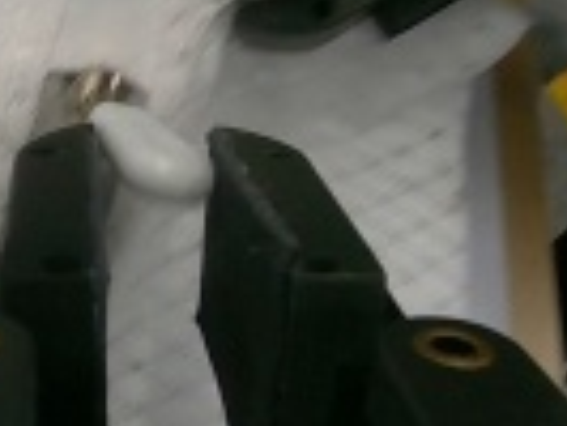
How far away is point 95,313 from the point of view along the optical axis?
79 mm

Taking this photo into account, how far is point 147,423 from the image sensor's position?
0.15 m

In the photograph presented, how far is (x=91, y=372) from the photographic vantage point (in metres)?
0.08

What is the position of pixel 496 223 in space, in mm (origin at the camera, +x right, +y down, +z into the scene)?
(47, 3, 224)

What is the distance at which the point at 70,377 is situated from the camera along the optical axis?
78 mm

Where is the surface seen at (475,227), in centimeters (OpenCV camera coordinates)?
(4.1, 0.3, 21.8)

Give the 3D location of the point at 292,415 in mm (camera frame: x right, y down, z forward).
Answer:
(0, 18, 83)

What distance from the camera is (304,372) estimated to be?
3.21 inches

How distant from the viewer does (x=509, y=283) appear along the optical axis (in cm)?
21.9

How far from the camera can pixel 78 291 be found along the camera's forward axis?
0.08 meters

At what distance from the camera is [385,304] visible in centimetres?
8.3

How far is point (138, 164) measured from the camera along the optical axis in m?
0.11

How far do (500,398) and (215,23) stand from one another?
0.08 meters
